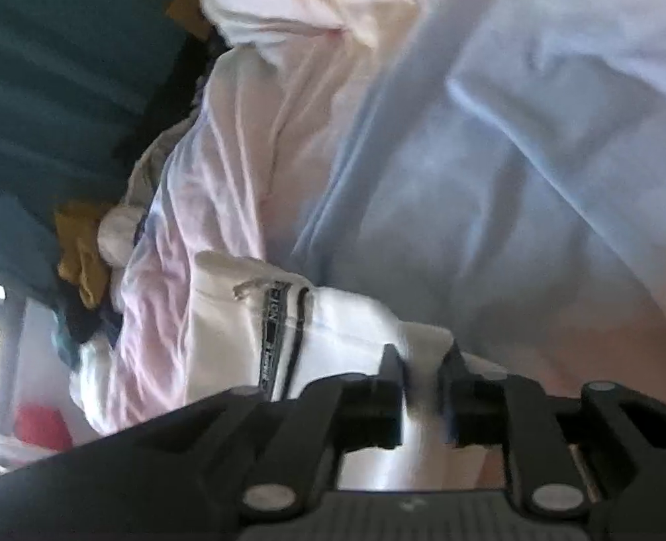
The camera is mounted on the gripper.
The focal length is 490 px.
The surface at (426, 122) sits 10 in from the camera.
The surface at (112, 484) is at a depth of 2 in.
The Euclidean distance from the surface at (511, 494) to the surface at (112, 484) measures 2 in.
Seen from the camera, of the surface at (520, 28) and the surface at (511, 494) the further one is the surface at (520, 28).
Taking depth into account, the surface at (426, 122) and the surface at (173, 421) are 9 in apart.
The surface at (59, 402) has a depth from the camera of 58 in.
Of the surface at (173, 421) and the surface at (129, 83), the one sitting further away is the surface at (129, 83).
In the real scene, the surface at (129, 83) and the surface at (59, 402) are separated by 43 in, point to point.
